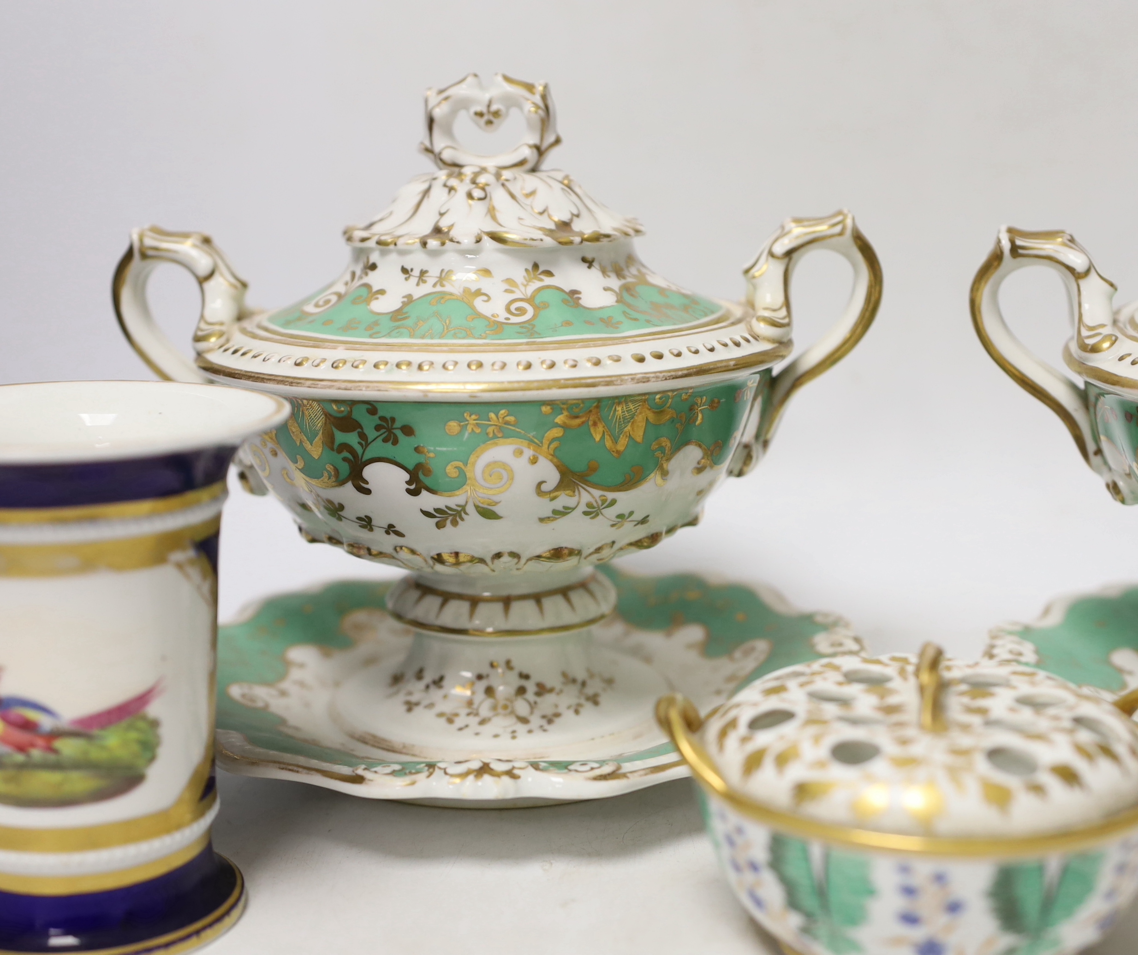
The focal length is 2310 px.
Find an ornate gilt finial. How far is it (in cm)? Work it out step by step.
Pixel: (931, 689)
Edges: (929, 643), (933, 732)
Apparent span = √((933 − 929)² + (732 − 643)²) = 89 px
Real span ≈ 1.9 cm
Distance from the camera = focal length × real span / apparent span = 2310 × 1.9 / 89 = 49.3 cm
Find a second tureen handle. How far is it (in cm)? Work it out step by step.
Pixel: (778, 310)
Edges: (749, 469), (837, 212)
Apparent span = √((837 − 749)² + (469 − 212)²) = 272 px
Real span ≈ 7.2 cm
Distance from the camera = focal length × real span / apparent span = 2310 × 7.2 / 272 = 61.1 cm
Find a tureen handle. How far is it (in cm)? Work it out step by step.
Pixel: (1086, 326)
Edges: (1020, 230), (1115, 496)
Apparent span = √((1115 − 1020)² + (496 − 230)²) = 282 px
Real span ≈ 7.6 cm
Distance from the camera = focal length × real span / apparent span = 2310 × 7.6 / 282 = 62.3 cm
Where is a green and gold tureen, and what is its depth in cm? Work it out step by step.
Pixel: (501, 393)
Edges: (131, 341), (774, 421)
Apparent span = √((774 − 131)² + (421 − 341)²) = 648 px
Real span ≈ 16.4 cm
Distance from the camera = focal length × real span / apparent span = 2310 × 16.4 / 648 = 58.5 cm
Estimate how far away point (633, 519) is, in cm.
58.8
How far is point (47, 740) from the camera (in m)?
0.504
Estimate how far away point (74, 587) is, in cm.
49.8
